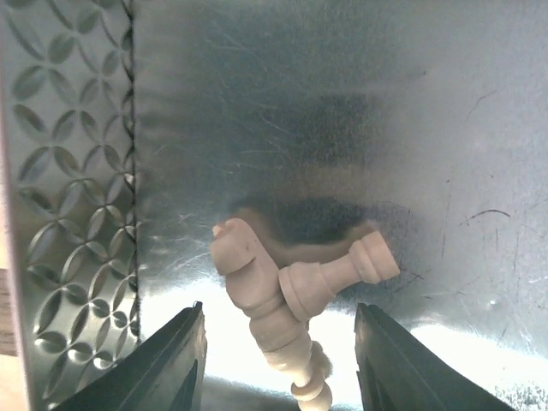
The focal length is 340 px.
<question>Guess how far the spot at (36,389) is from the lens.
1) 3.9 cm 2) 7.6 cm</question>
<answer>2</answer>
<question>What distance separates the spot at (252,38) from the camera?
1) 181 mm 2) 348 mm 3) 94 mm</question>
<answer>3</answer>
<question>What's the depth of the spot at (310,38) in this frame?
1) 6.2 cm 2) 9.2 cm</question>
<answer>2</answer>
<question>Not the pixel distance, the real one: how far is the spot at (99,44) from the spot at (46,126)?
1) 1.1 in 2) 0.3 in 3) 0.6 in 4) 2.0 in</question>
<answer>1</answer>
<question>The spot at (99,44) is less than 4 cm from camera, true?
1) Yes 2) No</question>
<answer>2</answer>
